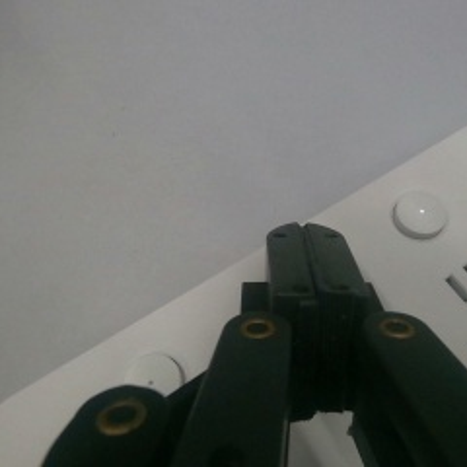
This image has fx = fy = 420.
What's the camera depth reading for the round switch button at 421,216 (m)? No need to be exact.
0.12 m.

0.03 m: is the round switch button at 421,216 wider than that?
No.

